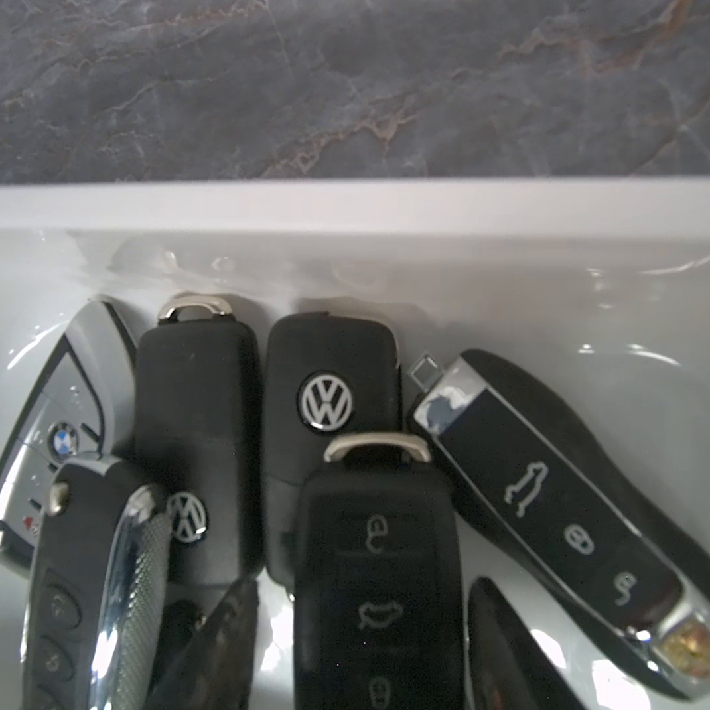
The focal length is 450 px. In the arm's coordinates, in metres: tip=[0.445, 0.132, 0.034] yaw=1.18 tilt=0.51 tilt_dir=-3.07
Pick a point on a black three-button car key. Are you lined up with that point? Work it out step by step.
Black three-button car key: at (377, 559)
Where the gripper would land: (366, 589)
Gap right in the picture ≈ 0.004 m
Gap up in the picture ≈ 0.011 m
Picture right, in the arm's axes = (cos(yaw), sin(yaw)) = (cos(1.18), sin(1.18)) = (0.381, 0.925)
Picture up, in the arm's axes = (-sin(yaw), cos(yaw)) = (-0.925, 0.381)
Move = gap right × picture right + gap up × picture up = 0.004 × (0.381, 0.925) + 0.011 × (-0.925, 0.381) = (-0.009, 0.008) m
Target = tip + move = (0.445, 0.132) + (-0.009, 0.008) = (0.436, 0.140) m
Length of the move = √((-0.009)² + 0.008²) = 0.012 m
Lined up (within 0.02 m)? 0.012 < 0.02, so yes
